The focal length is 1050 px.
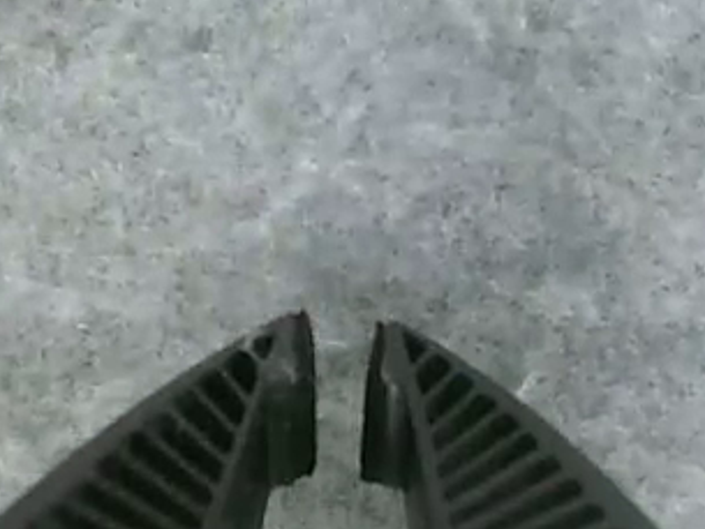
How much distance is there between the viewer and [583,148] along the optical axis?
182mm

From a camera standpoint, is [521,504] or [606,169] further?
[606,169]

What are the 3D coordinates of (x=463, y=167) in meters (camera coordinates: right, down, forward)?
(0.019, -0.017, 0.178)

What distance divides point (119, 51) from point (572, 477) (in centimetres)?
10.8

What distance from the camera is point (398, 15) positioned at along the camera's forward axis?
0.181 m

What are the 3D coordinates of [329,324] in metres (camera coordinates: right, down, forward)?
(-0.004, 0.010, 0.169)

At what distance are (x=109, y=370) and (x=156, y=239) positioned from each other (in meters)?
0.021

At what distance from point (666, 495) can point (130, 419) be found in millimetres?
99

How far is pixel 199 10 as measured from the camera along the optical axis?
176 mm

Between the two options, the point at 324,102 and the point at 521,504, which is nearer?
the point at 521,504

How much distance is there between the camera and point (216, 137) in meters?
0.172

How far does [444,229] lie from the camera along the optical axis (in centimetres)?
17.5

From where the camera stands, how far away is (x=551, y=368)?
174 mm

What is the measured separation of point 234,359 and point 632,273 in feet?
0.277

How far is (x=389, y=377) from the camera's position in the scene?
0.396 feet

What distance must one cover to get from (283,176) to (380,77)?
25mm

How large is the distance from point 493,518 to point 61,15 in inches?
4.53

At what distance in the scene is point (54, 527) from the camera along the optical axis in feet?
0.313

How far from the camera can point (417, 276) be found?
173 millimetres

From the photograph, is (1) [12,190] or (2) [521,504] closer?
(2) [521,504]

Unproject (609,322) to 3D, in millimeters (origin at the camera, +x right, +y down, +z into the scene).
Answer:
(43, 10, 177)
